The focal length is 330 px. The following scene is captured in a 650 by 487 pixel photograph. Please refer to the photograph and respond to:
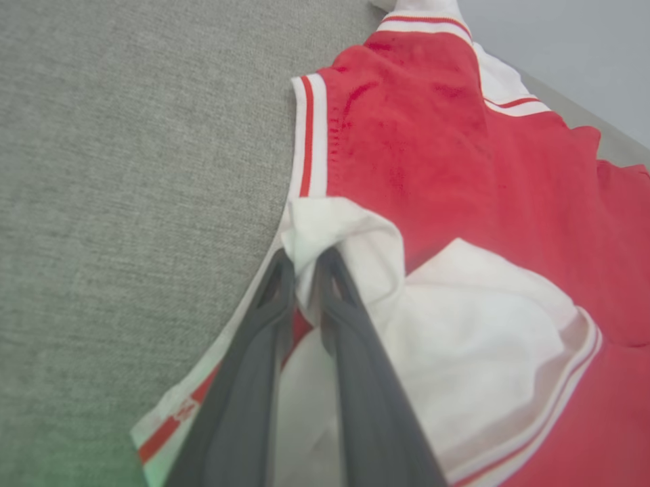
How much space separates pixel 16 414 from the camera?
3.02 inches

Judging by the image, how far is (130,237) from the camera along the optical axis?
102mm

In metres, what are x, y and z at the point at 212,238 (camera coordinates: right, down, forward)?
(-0.039, -0.002, 0.113)

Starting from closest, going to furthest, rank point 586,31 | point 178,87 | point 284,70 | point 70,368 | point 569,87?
point 70,368
point 178,87
point 284,70
point 586,31
point 569,87

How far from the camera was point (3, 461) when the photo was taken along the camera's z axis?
0.073 metres

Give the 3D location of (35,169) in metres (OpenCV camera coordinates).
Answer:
(-0.090, -0.023, 0.099)

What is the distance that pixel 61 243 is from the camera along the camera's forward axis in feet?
0.309

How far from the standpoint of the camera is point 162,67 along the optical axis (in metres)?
0.135

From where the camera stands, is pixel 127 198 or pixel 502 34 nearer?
pixel 127 198

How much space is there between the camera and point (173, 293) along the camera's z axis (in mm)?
101

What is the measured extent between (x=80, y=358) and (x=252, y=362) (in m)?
0.054

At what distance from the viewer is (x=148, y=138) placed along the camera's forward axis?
0.118 metres

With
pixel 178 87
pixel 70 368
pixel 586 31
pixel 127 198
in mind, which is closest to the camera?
pixel 70 368

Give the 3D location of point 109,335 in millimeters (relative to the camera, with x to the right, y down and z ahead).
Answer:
(-59, 25, 90)

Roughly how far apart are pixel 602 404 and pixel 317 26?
245 millimetres

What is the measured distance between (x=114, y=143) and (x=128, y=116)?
1.4cm

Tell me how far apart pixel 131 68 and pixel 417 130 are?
0.125 m

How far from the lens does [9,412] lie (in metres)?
0.076

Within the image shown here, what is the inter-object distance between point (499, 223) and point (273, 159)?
0.376 ft

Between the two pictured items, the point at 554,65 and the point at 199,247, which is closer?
the point at 199,247

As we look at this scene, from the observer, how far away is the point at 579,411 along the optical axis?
0.135 meters

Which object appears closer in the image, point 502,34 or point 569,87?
point 502,34
